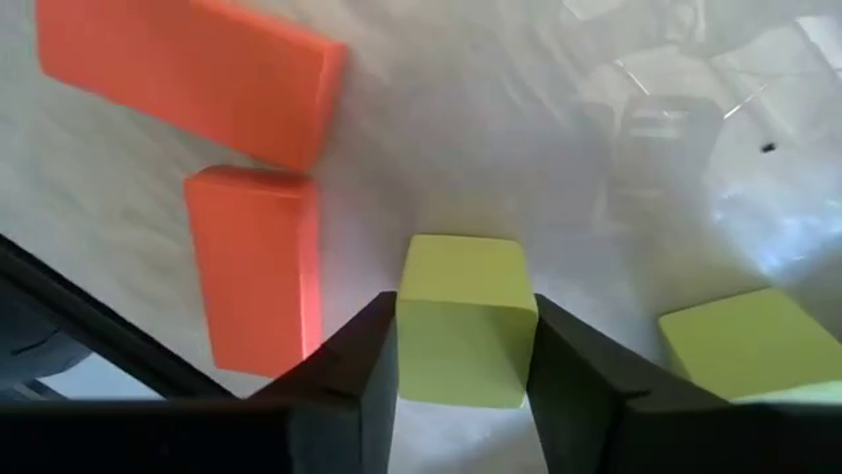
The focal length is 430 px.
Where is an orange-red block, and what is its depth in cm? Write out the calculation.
Position in the image: (253, 206)
Opposite edges: (198, 272), (317, 269)
Span in pixels = √((317 − 198)² + (272 − 269)²) = 119 px
Real span ≈ 3.1 cm
Depth = focal length × real span / span in pixels = 430 × 3.1 / 119 = 11.2 cm
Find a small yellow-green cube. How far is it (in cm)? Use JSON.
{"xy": [466, 298], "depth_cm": 8.8}
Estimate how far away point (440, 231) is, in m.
0.115
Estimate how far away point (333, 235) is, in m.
0.120
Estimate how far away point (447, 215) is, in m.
0.113
